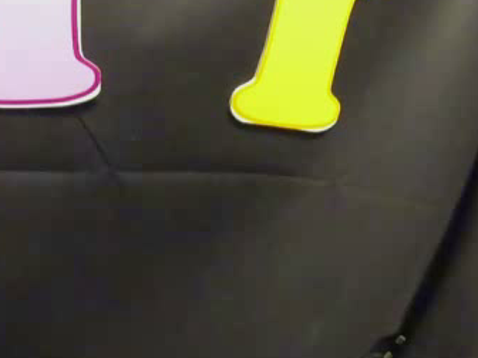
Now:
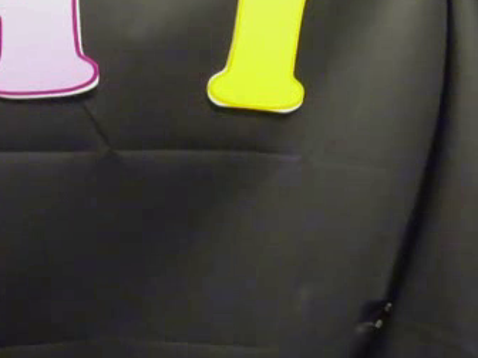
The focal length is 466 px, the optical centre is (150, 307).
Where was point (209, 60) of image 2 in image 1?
[235, 68]
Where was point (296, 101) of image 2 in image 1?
[330, 120]
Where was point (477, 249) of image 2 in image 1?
out of view
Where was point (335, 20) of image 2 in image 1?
[382, 29]
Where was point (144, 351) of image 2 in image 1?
out of view
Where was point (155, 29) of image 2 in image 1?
[172, 28]
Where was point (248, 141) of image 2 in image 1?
[270, 163]
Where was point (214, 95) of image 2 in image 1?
[236, 110]
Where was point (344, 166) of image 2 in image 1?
[374, 195]
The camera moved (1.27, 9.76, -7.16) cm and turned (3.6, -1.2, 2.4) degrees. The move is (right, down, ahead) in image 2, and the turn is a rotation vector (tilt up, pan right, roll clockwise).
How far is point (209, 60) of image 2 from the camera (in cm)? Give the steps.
Match in image 1: (235, 68)
Lens distortion: too large to triangulate
Estimated depth ≈ 54.7 cm
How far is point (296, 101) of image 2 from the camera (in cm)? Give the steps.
Match in image 1: (330, 120)
Lens distortion: too large to triangulate
Estimated depth ≈ 59.2 cm
